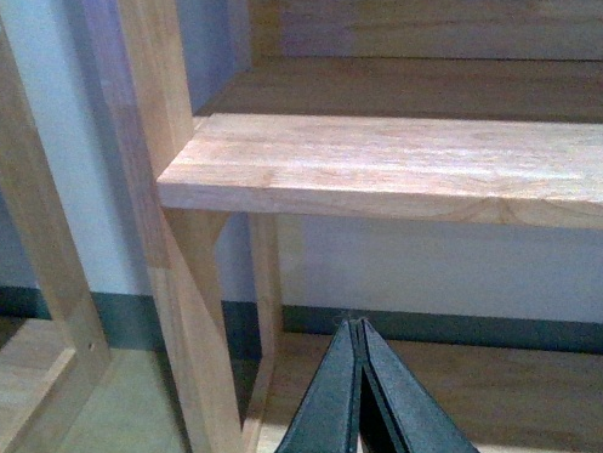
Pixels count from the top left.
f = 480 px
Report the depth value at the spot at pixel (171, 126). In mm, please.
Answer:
approx. 263 mm
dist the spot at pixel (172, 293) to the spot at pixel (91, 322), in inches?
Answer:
approx. 18.4 in
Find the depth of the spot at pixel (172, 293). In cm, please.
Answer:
approx. 28.4 cm
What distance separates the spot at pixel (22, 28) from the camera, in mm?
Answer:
approx. 489 mm
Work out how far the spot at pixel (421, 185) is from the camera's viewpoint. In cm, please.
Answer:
approx. 23.9 cm
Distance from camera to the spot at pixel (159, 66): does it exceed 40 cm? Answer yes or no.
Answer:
no
